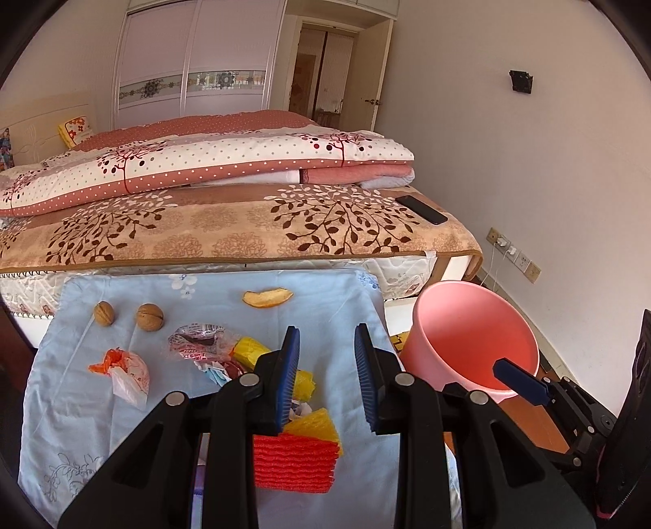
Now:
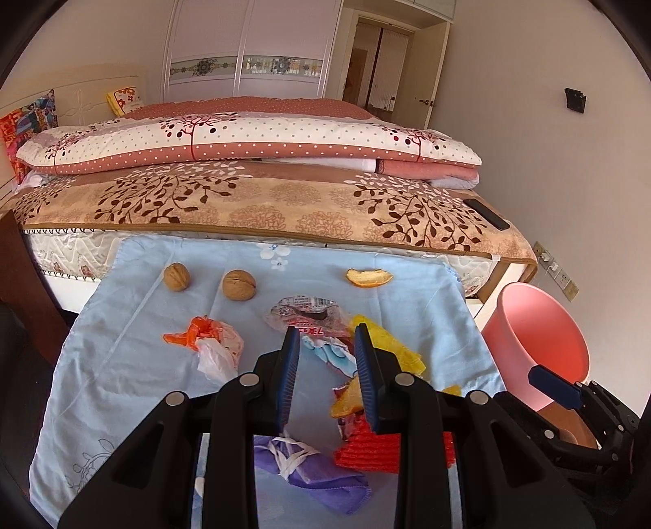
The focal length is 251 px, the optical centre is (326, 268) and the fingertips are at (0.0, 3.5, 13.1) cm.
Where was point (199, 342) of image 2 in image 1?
[110, 371]
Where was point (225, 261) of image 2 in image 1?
[142, 295]
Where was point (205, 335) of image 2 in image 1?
[115, 364]
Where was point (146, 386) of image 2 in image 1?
[85, 409]
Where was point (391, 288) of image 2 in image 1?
[293, 305]
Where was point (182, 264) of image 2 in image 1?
[107, 302]
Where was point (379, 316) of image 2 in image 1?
[275, 336]
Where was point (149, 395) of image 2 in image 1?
[87, 416]
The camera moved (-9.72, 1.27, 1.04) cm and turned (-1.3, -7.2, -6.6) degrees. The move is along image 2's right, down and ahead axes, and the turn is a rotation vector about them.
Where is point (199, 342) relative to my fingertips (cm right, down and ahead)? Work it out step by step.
In image 1: (110, 371)
Lens distortion: too large to triangulate
Depth ≈ 17.9 cm
Right of the camera ≈ -10.3 cm
Down from the camera ≈ 6.0 cm
From the fingertips = (right, down, depth) - fingertips = (-10.3, 6.0, 17.9) - (0.0, 3.5, 13.1) = (-10.3, 2.5, 4.8) cm
If I closed now, would that point be between the fingertips? no
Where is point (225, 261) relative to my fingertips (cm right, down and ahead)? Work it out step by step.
In image 1: (142, 295)
Lens distortion: too large to triangulate
Depth ≈ 31.6 cm
Right of the camera ≈ -13.5 cm
Down from the camera ≈ -0.9 cm
From the fingertips = (right, down, depth) - fingertips = (-13.5, -0.9, 31.6) - (0.0, 3.5, 13.1) = (-13.5, -4.4, 18.5) cm
If I closed now, would that point be between the fingertips? no
